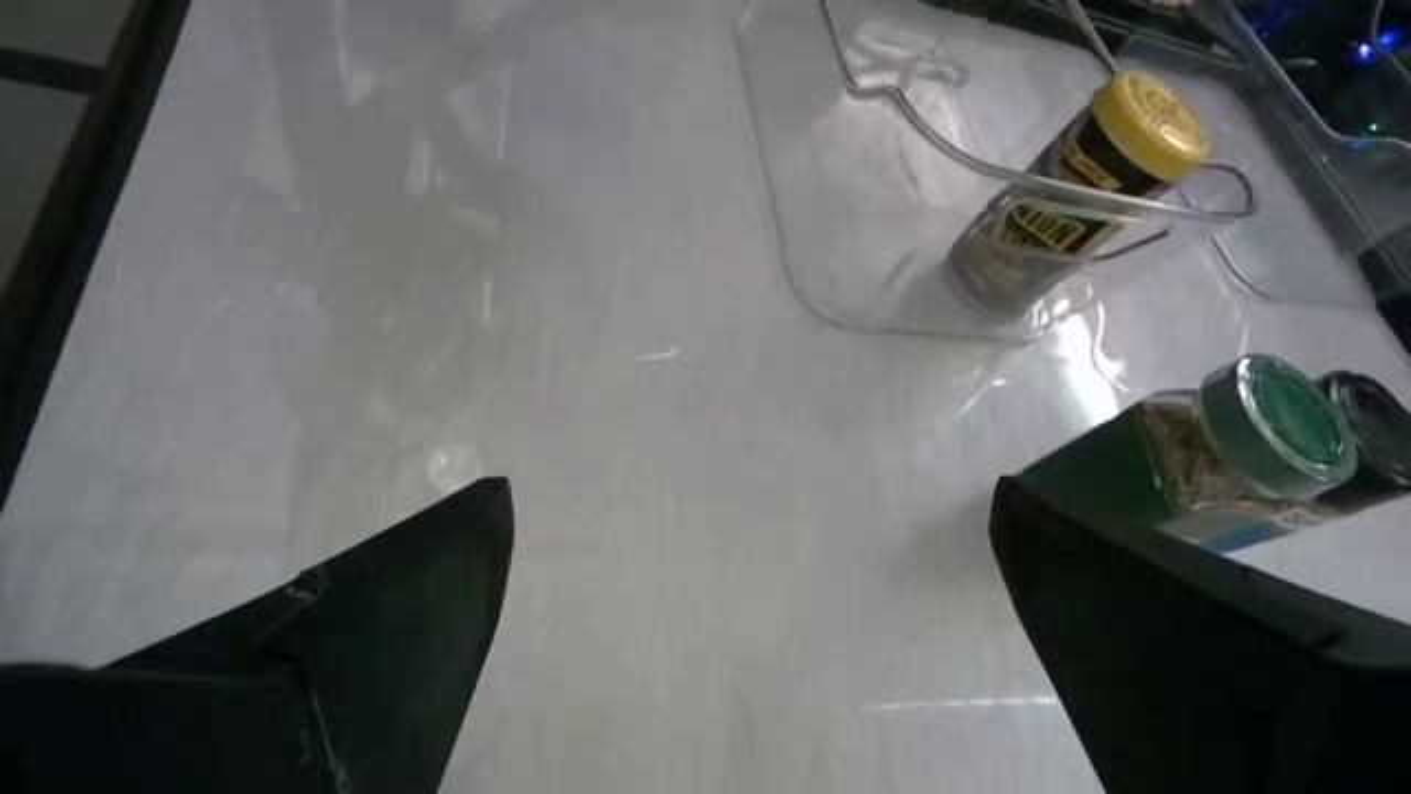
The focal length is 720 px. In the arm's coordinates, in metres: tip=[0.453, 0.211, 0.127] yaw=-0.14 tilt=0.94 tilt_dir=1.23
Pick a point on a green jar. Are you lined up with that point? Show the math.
Green jar: pixel (1226, 451)
Going straight down, the gripper lands at: (613, 678)
Offset right in the picture ≈ 0.167 m
Offset up in the picture ≈ 0.058 m
Picture right, in the arm's axes = (cos(yaw), sin(yaw)) = (cos(-0.14), sin(-0.14)) = (0.990, -0.140)
Picture up, in the arm's axes = (-sin(yaw), cos(yaw)) = (0.140, 0.990)
Move = offset right * picture right + offset up * picture up = 0.167 * (0.990, -0.140) + 0.058 * (0.140, 0.990) = (0.173, 0.034) m
Goal = tip + move = (0.453, 0.211) + (0.173, 0.034) = (0.626, 0.245) m
Distance to move = sqrt(0.173^2 + 0.034^2) = 0.176 m
Lined up (within 0.02 m)? 0.176 >= 0.02, so no
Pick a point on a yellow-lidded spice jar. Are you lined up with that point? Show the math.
Yellow-lidded spice jar: pixel (1134, 144)
Going straight down, the gripper lands at: (613, 678)
Offset right in the picture ≈ 0.167 m
Offset up in the picture ≈ 0.181 m
Picture right, in the arm's axes = (cos(yaw), sin(yaw)) = (cos(-0.14), sin(-0.14)) = (0.990, -0.140)
Picture up, in the arm's axes = (-sin(yaw), cos(yaw)) = (0.140, 0.990)
Move = offset right * picture right + offset up * picture up = 0.167 * (0.990, -0.140) + 0.181 * (0.140, 0.990) = (0.191, 0.156) m
Goal = tip + move = (0.453, 0.211) + (0.191, 0.156) = (0.644, 0.367) m
Distance to move = sqrt(0.191^2 + 0.156^2) = 0.247 m
Lined up (within 0.02 m)? 0.247 >= 0.02, so no
